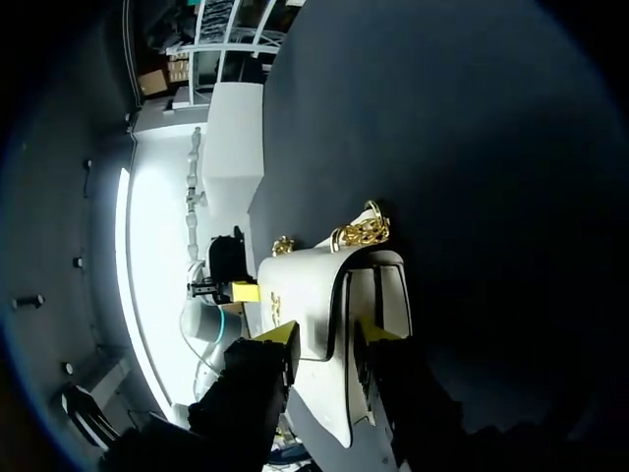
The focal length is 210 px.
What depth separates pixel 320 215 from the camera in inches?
8.34

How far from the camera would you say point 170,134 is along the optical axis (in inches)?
89.05

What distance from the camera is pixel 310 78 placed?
20.5cm

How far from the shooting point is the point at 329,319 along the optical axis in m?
0.101

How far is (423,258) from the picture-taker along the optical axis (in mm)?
107

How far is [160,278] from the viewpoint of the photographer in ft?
6.496

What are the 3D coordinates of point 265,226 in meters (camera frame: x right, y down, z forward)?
(-0.131, -0.039, 0.453)

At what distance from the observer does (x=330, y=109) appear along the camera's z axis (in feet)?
0.571

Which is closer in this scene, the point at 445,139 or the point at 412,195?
the point at 445,139

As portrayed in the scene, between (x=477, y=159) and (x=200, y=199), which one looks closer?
(x=477, y=159)

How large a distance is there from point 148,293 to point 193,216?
1240 millimetres

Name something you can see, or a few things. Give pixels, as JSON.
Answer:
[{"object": "gold chain", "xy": [362, 231]}]

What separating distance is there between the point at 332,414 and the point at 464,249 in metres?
0.123

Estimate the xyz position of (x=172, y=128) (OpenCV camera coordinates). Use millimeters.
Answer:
(-2361, -1798, 2214)

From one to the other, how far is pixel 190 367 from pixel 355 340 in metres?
2.938

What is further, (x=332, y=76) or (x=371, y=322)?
(x=332, y=76)

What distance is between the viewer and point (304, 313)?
0.127 meters

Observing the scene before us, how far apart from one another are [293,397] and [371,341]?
0.555 metres
